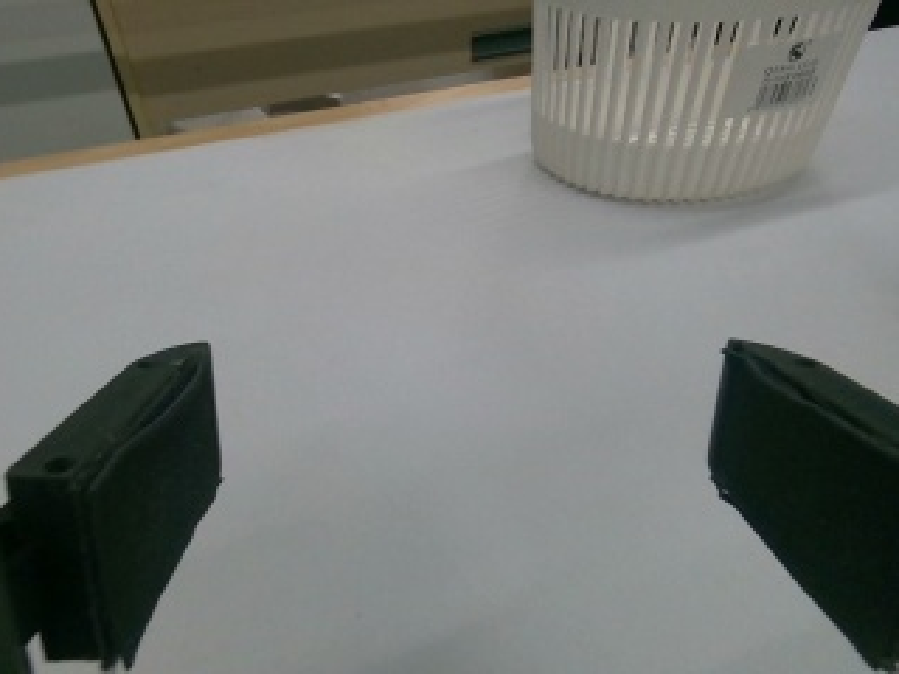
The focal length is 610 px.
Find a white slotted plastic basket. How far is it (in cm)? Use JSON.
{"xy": [686, 88], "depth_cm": 25.7}
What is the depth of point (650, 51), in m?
0.252
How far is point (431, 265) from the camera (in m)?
0.266
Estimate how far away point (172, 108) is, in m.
1.346
